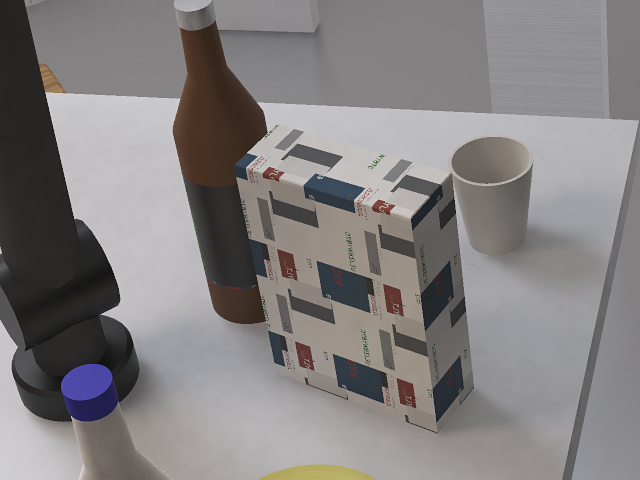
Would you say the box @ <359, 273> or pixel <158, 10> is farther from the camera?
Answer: pixel <158, 10>
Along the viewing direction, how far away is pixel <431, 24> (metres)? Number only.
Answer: 3.51
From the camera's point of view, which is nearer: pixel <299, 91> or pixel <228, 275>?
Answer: pixel <228, 275>
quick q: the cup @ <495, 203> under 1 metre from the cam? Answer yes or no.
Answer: no
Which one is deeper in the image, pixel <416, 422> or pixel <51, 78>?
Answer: pixel <51, 78>
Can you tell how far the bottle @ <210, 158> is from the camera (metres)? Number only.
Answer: 1.31
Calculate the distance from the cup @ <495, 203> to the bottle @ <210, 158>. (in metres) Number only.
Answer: 0.26
